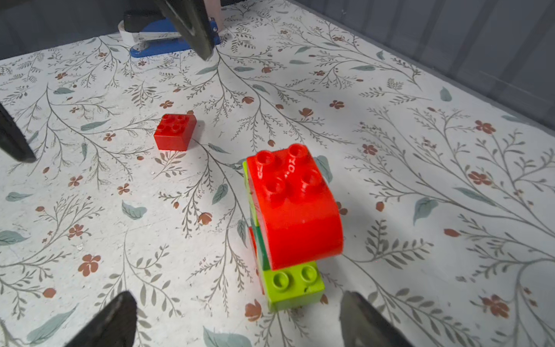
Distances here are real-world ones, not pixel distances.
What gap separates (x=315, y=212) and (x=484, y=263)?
16.4 centimetres

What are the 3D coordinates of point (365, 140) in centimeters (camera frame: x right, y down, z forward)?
(8.9, -3.2, 28.2)

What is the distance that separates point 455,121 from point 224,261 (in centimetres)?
28.1

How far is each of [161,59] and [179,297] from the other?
35.1cm

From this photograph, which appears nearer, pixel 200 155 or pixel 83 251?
pixel 83 251

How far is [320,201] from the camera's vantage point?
11.5 centimetres

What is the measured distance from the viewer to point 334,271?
19.4 centimetres

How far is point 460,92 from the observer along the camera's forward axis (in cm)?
34.2

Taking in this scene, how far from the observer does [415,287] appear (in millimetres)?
192

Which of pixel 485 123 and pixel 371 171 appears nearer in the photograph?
pixel 371 171

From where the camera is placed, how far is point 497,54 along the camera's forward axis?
322 mm

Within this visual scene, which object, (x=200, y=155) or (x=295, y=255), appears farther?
(x=200, y=155)

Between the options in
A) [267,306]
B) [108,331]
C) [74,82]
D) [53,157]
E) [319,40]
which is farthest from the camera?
[319,40]

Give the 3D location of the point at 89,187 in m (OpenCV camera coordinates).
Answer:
(-0.181, 0.013, 0.224)

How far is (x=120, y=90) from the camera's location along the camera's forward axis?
330 millimetres

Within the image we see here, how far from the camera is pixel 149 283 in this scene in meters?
0.177

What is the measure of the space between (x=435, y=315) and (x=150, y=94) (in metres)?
0.357

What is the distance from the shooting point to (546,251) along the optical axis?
0.215 m

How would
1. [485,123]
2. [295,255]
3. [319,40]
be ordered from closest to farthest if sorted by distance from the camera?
[295,255]
[485,123]
[319,40]

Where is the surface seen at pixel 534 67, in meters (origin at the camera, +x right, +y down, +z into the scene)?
(0.260, -0.102, 0.302)

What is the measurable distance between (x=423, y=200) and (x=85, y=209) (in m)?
0.293

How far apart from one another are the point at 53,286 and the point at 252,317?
0.146m

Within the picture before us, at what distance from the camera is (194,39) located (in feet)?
0.472
